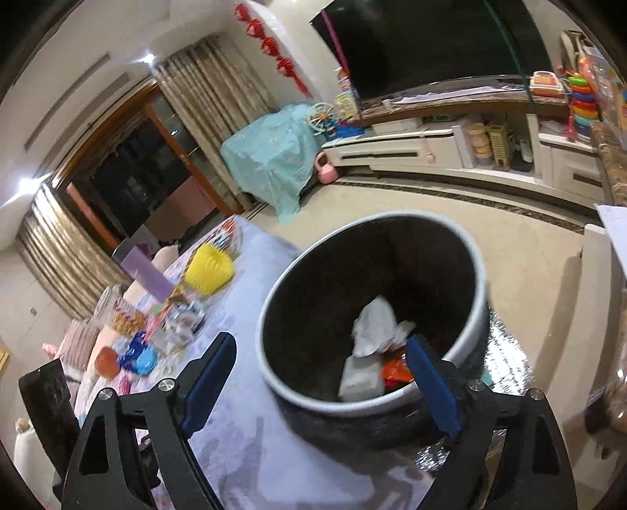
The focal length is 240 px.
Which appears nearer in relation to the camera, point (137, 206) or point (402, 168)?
point (402, 168)

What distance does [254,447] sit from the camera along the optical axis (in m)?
0.15

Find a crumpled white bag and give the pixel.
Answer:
(378, 328)

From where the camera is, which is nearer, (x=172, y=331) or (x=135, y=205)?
(x=172, y=331)

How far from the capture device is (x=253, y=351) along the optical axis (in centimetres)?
22.9

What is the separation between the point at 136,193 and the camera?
2.71 m

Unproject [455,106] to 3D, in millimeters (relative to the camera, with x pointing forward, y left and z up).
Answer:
(708, -571, 678)

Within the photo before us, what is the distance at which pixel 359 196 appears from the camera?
1.50m

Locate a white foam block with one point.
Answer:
(361, 379)

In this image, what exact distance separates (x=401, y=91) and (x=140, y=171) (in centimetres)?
348.0

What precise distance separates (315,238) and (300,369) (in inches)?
48.98

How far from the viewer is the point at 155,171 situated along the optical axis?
8.964ft

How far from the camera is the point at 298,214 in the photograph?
1.82 metres

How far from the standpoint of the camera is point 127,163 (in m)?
2.43

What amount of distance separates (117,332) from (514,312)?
1.12m

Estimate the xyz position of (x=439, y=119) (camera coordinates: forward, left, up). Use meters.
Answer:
(0.901, -0.596, 0.735)

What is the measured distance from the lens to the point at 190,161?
2285mm

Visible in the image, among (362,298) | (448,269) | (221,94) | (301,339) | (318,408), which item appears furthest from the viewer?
(221,94)

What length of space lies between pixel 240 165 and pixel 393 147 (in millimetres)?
1510
